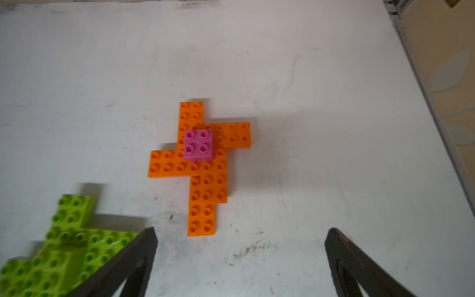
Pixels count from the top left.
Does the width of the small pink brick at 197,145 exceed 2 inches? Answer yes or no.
no
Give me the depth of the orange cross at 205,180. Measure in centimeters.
20.3 centimeters
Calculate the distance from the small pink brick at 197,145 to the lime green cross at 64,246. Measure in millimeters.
174 millimeters
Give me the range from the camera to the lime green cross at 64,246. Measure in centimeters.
17.9 centimeters
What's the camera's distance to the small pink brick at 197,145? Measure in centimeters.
19.6 centimeters
